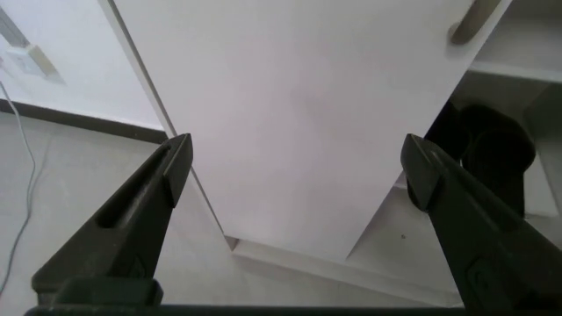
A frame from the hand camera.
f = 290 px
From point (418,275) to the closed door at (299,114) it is 21.1 in.
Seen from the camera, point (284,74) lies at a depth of 10.6 in.
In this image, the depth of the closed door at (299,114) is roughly 12.1 in.
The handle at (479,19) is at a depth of 7.6 in.
